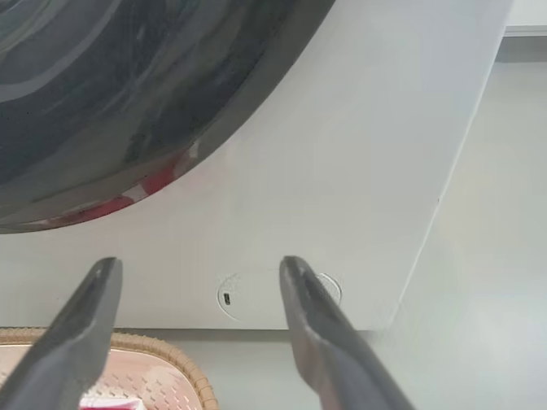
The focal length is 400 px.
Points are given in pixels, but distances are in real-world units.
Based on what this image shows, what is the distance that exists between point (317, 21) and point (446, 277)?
1.263 ft

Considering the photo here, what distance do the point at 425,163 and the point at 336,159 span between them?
0.187 feet

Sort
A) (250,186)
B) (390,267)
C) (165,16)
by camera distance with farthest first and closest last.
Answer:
(390,267), (250,186), (165,16)

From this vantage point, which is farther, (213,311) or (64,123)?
(213,311)

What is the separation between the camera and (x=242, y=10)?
0.592 feet

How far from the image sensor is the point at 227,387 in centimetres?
38.2

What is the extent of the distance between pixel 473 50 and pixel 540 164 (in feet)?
1.644

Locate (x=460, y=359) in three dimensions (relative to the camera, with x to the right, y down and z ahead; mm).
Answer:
(186, 154, 404)

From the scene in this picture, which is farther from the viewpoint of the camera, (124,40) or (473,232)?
(473,232)

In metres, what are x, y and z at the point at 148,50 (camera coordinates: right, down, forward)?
(-0.058, -0.072, 0.190)

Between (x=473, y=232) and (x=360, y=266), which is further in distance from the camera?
(x=473, y=232)

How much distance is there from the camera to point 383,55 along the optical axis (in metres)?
0.227

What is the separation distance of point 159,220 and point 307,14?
171 mm

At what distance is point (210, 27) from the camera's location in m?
0.184

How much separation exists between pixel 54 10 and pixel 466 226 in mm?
518

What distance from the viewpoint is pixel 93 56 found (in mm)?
194

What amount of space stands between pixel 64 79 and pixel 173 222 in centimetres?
12.5

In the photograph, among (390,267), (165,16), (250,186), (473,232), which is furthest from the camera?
(473,232)

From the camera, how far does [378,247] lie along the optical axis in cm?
32.1

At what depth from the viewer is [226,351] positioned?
0.415m

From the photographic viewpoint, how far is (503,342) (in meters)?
0.418

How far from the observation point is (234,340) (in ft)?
1.392

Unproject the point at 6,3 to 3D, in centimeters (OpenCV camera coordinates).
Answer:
(-14.0, -10.7, 20.4)
